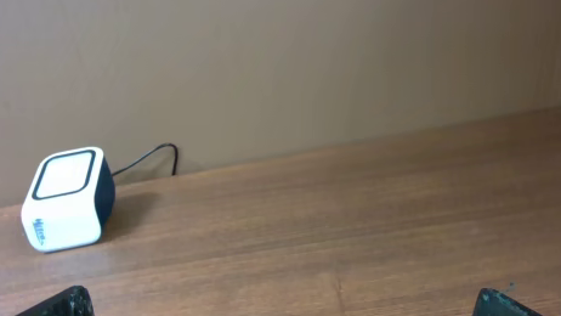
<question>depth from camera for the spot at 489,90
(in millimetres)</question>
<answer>Approx. 626 mm.</answer>
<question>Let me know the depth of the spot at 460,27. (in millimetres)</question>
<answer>Approx. 584 mm.</answer>
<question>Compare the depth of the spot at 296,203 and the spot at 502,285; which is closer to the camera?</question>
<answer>The spot at 502,285.</answer>
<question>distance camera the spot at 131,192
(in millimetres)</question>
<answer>Approx. 609 mm.</answer>
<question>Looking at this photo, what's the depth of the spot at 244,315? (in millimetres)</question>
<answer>Approx. 343 mm.</answer>
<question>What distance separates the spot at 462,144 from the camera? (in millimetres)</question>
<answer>Approx. 577 mm.</answer>
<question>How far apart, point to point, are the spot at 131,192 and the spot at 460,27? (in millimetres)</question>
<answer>Approx. 558 mm.</answer>
